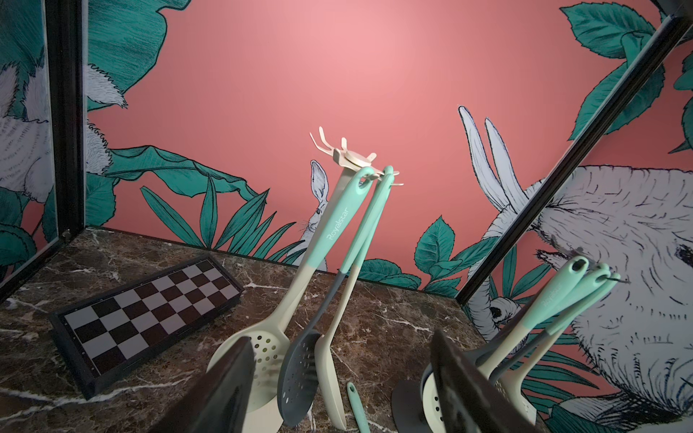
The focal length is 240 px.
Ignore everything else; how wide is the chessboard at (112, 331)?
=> Best guess: 0.127 metres.
